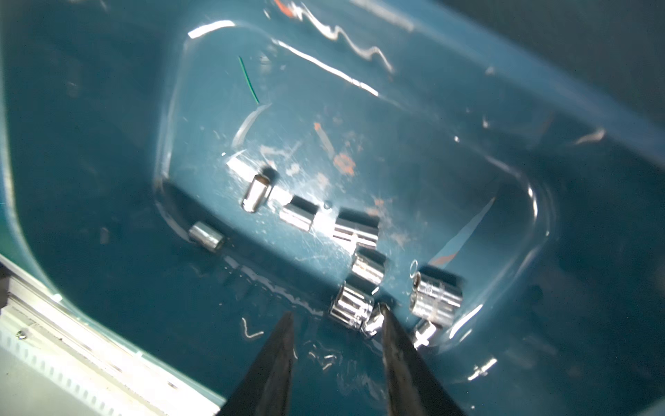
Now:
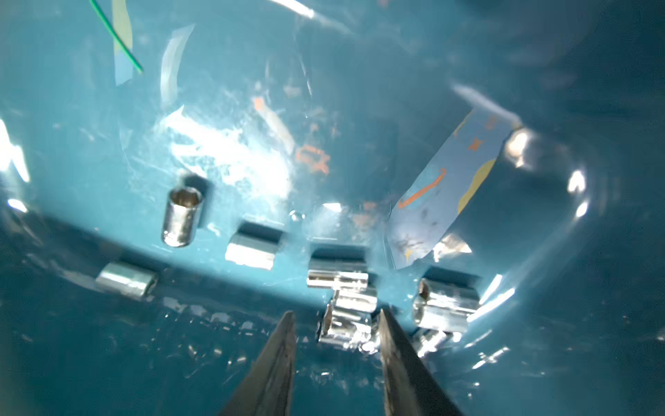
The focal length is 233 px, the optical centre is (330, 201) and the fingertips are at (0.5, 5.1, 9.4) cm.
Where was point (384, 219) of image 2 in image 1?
[388, 214]
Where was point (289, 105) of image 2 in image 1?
[334, 129]
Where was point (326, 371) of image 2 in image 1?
[331, 352]
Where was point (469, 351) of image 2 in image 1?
[456, 350]
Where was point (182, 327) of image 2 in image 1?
[233, 279]
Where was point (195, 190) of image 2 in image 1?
[267, 177]
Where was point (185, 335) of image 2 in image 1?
[234, 285]
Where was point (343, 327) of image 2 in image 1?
[350, 302]
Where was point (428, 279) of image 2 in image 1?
[422, 273]
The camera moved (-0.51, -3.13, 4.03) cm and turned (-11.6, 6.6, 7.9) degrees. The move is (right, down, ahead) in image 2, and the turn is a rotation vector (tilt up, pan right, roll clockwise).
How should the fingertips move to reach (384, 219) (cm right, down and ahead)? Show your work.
Same point in image 1: (388, 214)
Lens distortion: small
Corrected for the turn = (388, 214) rotated by (11.6, -6.6, -7.9) degrees = (359, 161)
Shift in y = 161 - 219 = -58 px
Pixels from centre = 161 - 201 = -40 px
Depth = (focal length * move down - pixels from centre * move ahead) / shift = (233 * (-3.13) - (-40) * 4.03) / (-58) = (-729.29 - (-161.2)) / (-58) = -568.09 / (-58) = 9.8 cm
Right of the camera = (x - centre x) * depth / focal length = (384 - 330) * 9.8 / 233 = 2.3 cm
Down from the camera = (y - centre y) * depth / focal length = (219 - 201) * 9.8 / 233 = 0.8 cm
From the fingertips = (right, down, depth) - fingertips = (2.3, 0.8, 9.8) - (0.5, 5.1, 9.4) = (1.8, -4.3, 0.4) cm
Would closing now pinch that exact spot? no
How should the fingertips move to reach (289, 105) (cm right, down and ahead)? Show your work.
Same point in image 1: (334, 129)
Lens distortion: small
Corrected for the turn = (334, 129) rotated by (11.6, -6.6, -7.9) degrees = (292, 74)
Shift in y = 74 - 105 = -31 px
Pixels from centre = 74 - 201 = -127 px
Depth = (focal length * move down - pixels from centre * move ahead) / shift = (233 * (-3.13) - (-127) * 4.03) / (-31) = (-729.29 - (-511.81)) / (-31) = -217.48 / (-31) = 7.0 cm
Right of the camera ≈ -1.3 cm
Down from the camera ≈ -2.7 cm
From the fingertips = (right, down, depth) - fingertips = (-1.3, -2.7, 7.0) - (0.5, 5.1, 9.4) = (-1.8, -7.8, -2.4) cm
Would closing now pinch that exact spot? no
